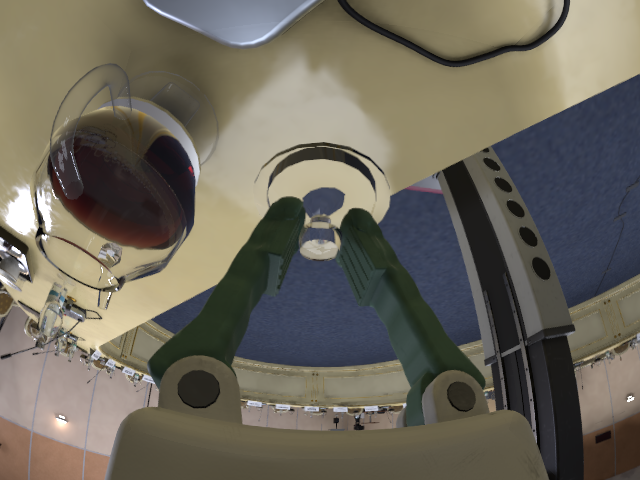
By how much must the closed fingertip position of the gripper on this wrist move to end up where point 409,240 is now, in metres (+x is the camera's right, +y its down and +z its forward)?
(0.529, 0.008, 1.459)

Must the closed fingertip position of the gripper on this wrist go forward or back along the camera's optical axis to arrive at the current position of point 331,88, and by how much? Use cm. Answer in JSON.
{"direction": "forward", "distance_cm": 5.3}

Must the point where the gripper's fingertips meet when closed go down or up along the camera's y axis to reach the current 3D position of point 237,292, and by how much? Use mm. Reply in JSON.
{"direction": "down", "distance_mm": 21}

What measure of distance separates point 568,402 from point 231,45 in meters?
0.65

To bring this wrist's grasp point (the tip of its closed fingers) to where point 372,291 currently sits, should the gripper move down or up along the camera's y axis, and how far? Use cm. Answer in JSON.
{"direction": "down", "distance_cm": 2.6}

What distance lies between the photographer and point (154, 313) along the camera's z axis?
2.080 ft

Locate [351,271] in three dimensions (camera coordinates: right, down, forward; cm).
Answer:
(1.4, 1.4, 11.9)

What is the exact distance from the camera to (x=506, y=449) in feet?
0.12

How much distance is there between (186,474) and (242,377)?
5138 millimetres

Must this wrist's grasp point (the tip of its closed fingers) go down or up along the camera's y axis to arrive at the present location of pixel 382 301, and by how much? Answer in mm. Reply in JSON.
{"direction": "down", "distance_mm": 29}

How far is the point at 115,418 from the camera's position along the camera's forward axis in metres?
3.92

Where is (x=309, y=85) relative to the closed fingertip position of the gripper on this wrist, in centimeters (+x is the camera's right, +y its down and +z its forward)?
(-0.8, -11.0, 5.2)

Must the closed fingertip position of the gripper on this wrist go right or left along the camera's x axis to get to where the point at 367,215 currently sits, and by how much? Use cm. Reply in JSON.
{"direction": "right", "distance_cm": 2.1}

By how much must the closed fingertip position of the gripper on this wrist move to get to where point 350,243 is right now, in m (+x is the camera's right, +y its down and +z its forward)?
(0.013, 0.007, -0.013)

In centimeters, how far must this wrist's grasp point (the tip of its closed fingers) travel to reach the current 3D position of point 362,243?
3.0

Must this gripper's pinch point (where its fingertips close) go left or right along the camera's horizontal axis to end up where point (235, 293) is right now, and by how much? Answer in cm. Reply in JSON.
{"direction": "left", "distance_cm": 2.5}

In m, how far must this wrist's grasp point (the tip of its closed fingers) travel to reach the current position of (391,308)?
0.06

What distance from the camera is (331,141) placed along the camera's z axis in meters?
0.23

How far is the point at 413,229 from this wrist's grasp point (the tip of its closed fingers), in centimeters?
147.3

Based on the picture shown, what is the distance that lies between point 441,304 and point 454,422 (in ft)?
8.58
